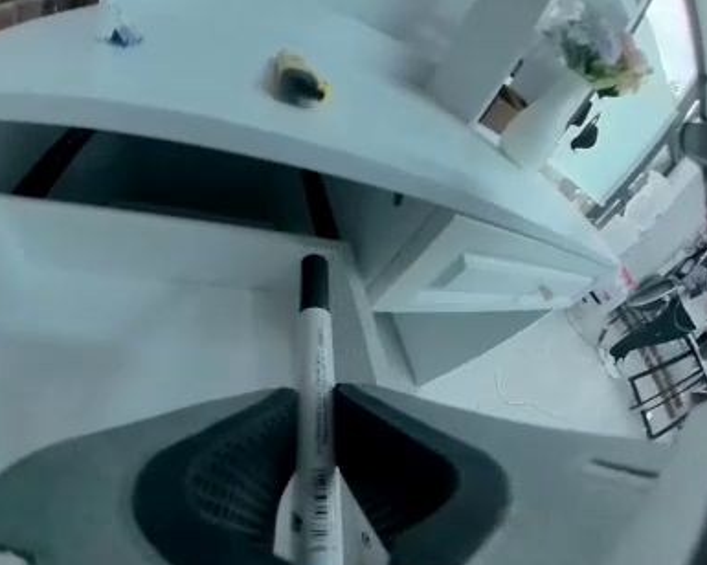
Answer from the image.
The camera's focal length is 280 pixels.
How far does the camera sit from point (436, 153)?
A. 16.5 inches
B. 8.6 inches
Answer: B
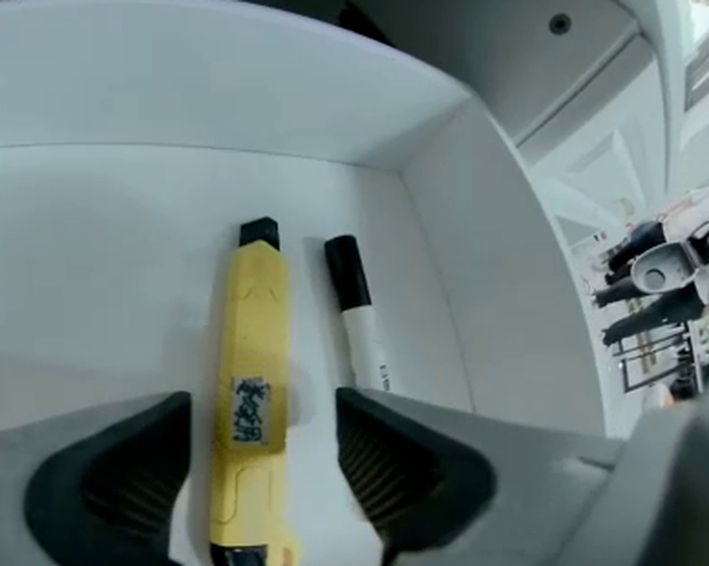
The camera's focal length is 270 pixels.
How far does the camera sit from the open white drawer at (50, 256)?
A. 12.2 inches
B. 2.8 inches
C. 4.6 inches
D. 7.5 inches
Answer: B
